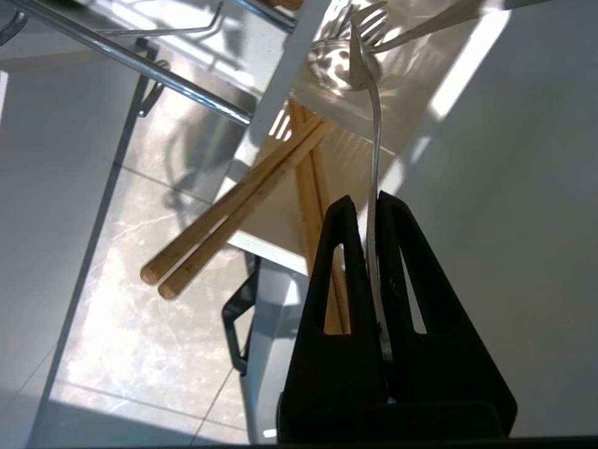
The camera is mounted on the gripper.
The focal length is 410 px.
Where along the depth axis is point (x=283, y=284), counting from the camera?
24.8 inches.

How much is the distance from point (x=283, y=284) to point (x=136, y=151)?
15.2 inches.

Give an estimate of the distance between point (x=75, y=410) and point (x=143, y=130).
30.4 inches.

